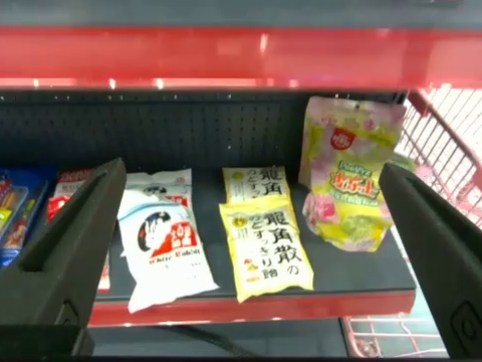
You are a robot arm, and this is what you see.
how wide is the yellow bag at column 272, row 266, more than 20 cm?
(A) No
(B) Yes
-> A
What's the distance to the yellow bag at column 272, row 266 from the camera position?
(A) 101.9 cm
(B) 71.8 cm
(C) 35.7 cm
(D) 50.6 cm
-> D
